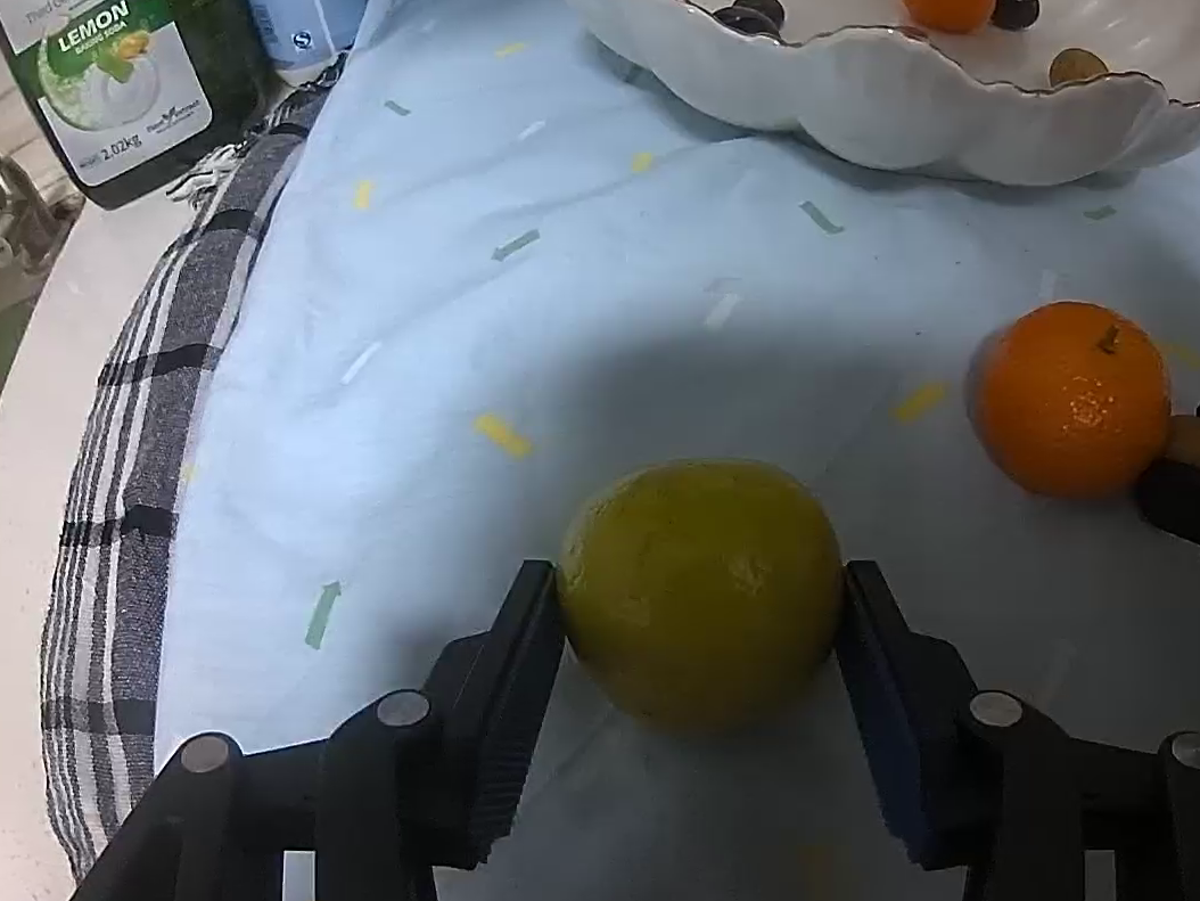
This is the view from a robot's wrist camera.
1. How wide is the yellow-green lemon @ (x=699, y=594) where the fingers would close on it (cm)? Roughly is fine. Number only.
4
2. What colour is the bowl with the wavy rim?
The bowl is white.
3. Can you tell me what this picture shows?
A black two-fingered gripper holds a round fruit above a patterned cloth, with another fruit, a scalloped bowl and some bottles around it.
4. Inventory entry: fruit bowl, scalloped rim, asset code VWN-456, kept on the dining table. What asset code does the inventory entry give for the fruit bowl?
The asset code is VWN-456.
